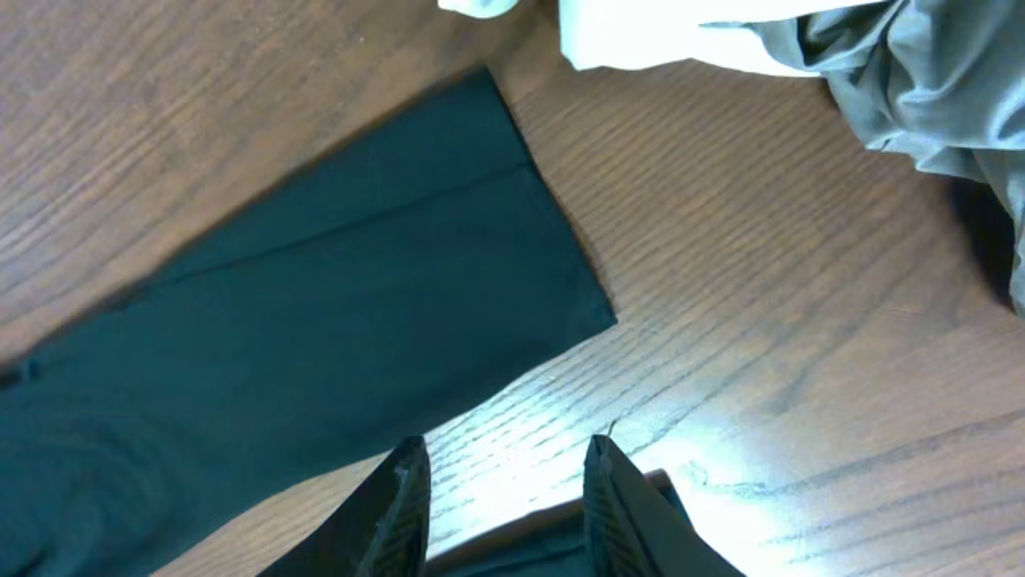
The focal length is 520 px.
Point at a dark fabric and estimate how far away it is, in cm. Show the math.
Location: (393, 286)
Endpoints: (197, 243), (329, 470)
Size in the image = sqrt((329 - 197)**2 + (470 - 243)**2) = 263 px
Real size ~ 13.1 cm
Depth = focal length * real size / size in the image = 520 * 13.1 / 263 = 25.9 cm
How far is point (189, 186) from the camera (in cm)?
25.0
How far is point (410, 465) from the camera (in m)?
0.078
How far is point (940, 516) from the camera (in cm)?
22.9
